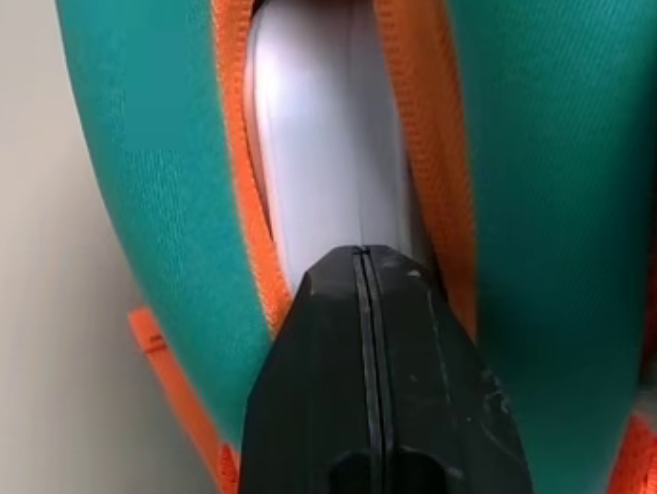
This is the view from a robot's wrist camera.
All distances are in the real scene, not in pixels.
> Tell me the distance between the spot at pixel (312, 219) and the spot at pixel (280, 192).
0.7 centimetres
> So how far is the spot at pixel (101, 128) from the spot at pixel (105, 23)?
(a) 5.2 centimetres (b) 1.5 centimetres (c) 2.8 centimetres
b
> Please report the distance between the lens and the spot at pixel (101, 128).
(a) 17.4 centimetres (b) 11.0 centimetres
b
> Can you tell how far the spot at pixel (280, 192) is from the camera?
(a) 11.8 centimetres (b) 8.0 centimetres
a
> Depth to the spot at pixel (608, 198), please.
(a) 21.7 centimetres (b) 10.4 centimetres
b
> From where the camera sits, does the spot at pixel (513, 31) lie nearer than the spot at pixel (312, 219)?
(a) No (b) Yes
b
